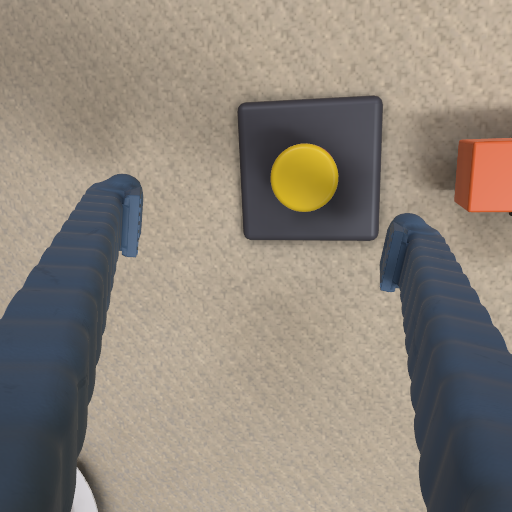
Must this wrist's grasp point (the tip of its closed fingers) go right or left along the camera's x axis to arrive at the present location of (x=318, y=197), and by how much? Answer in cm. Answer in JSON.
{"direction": "right", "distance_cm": 4.3}

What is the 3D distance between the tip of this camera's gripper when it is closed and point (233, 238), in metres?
0.12

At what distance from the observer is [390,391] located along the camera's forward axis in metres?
0.43

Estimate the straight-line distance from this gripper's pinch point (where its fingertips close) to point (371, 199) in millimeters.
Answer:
122

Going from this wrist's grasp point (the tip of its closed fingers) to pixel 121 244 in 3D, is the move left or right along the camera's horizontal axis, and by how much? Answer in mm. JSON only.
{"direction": "left", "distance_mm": 84}

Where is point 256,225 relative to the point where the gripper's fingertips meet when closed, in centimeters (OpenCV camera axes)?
(-0.5, -0.9, 10.0)

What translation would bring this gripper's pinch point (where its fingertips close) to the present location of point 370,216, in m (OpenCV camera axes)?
(0.091, -0.016, 0.079)

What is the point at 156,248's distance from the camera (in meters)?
0.44

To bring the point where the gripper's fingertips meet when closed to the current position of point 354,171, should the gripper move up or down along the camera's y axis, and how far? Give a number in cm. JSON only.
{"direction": "up", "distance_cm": 5.2}

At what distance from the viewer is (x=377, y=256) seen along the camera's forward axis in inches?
15.78

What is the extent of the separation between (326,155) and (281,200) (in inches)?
1.89

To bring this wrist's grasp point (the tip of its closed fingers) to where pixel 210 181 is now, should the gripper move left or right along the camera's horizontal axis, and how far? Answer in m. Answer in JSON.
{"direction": "left", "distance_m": 0.046}

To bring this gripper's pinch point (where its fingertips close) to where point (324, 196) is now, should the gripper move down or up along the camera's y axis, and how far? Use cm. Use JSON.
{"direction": "up", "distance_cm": 2.8}

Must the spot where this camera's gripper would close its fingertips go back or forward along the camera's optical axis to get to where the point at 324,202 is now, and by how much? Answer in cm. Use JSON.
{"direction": "forward", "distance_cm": 4.4}

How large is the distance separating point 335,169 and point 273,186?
49mm

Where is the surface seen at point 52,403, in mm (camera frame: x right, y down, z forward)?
(-37, 27, 83)

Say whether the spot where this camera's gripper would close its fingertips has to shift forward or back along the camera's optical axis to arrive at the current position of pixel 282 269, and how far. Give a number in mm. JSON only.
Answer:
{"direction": "forward", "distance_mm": 119}

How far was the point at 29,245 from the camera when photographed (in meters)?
0.47

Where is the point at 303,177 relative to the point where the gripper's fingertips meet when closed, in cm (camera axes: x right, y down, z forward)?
(3.1, -4.2, 4.1)

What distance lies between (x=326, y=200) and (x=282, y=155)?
4.8 centimetres
